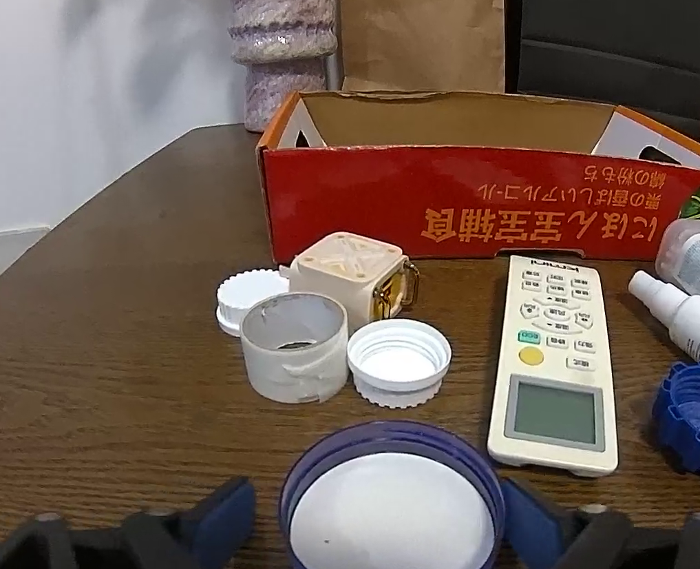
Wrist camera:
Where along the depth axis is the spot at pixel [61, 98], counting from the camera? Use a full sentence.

The spot at pixel [61, 98] lies at roughly 73.9cm from the camera.

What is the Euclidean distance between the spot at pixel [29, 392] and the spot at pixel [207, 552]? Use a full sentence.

The distance from the spot at pixel [29, 392] to the spot at pixel [207, 552] is 16.9cm.

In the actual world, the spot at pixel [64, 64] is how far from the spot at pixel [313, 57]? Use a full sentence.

The distance of the spot at pixel [64, 64] from the spot at pixel [313, 57] is about 45.5cm.

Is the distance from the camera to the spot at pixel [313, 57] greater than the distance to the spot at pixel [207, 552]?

yep

